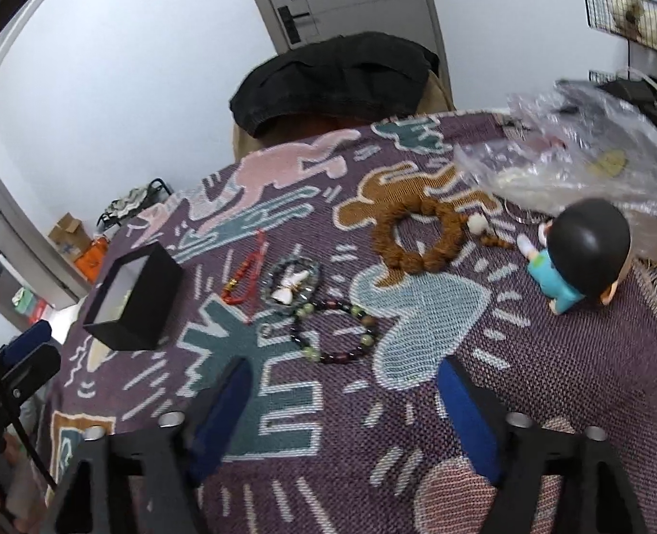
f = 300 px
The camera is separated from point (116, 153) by 151.4cm.
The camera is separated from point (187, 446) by 6.1cm.
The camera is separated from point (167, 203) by 50.8cm.
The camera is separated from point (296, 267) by 29.1cm.
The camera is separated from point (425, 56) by 54.9cm.
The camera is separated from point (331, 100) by 59.7cm.
